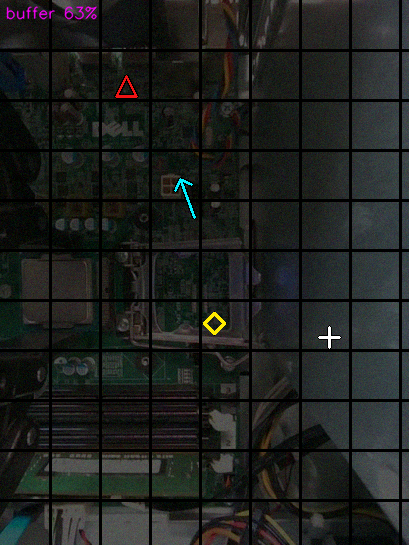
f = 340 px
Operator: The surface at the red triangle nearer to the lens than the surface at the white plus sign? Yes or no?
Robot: no
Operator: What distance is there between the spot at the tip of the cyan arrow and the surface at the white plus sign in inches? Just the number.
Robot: 4.5
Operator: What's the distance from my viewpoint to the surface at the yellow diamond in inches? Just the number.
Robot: 7.0
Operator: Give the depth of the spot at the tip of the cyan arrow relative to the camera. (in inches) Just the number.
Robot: 6.5
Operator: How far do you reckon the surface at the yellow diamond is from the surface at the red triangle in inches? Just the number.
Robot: 5.2
